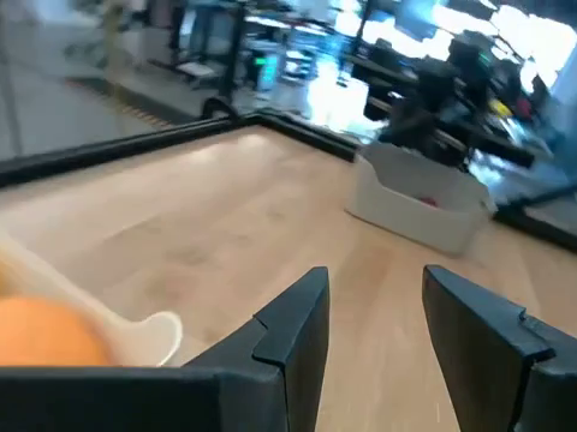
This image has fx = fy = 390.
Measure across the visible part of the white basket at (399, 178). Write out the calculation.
Actual size ~ 17.8 cm
Opposite edges: (354, 173), (483, 223)
Apparent size = sqrt((483 - 354)**2 + (223 - 173)**2) = 138 px
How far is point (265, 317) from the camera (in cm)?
7.2
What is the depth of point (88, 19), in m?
4.54
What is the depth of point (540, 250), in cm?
65.3
